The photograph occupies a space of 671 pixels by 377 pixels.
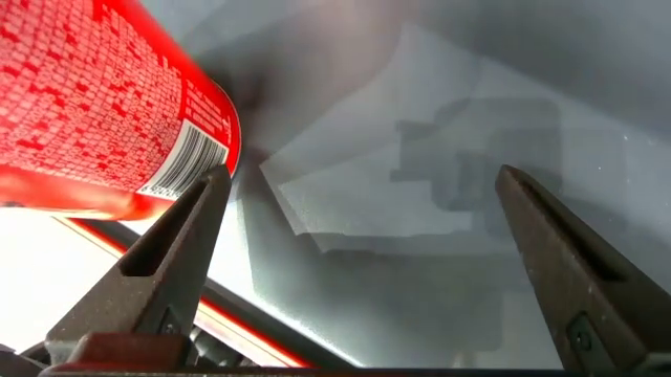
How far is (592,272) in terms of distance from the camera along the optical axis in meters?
0.08

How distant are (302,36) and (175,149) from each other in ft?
0.26

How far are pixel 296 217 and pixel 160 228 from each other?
0.187ft

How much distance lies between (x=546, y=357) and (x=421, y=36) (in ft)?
0.45

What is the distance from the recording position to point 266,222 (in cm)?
13.8

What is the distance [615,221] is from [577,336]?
8.1 centimetres

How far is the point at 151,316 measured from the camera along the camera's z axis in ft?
0.23

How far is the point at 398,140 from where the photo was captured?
141 millimetres

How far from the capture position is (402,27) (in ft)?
0.49

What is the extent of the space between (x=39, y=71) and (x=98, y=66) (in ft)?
0.04

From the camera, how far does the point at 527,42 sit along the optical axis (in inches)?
5.75

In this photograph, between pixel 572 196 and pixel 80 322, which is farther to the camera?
pixel 572 196

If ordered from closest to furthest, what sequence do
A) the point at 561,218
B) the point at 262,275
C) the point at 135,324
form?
1. the point at 135,324
2. the point at 561,218
3. the point at 262,275

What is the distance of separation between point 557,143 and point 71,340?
0.539 feet

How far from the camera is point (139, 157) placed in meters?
0.10

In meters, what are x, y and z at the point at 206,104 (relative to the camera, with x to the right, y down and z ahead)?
(-0.043, -0.028, 0.114)

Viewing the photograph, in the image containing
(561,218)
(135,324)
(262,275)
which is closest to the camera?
(135,324)

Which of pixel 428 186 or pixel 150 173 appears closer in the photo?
pixel 150 173

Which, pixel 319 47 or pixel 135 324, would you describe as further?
pixel 319 47

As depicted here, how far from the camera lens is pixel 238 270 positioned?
13.7 cm

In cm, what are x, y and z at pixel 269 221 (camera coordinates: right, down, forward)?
(-2.6, 1.3, 13.8)

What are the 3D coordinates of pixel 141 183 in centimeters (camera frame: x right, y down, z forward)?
(-5.9, -0.1, 10.3)

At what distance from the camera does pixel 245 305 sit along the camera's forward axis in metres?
0.14
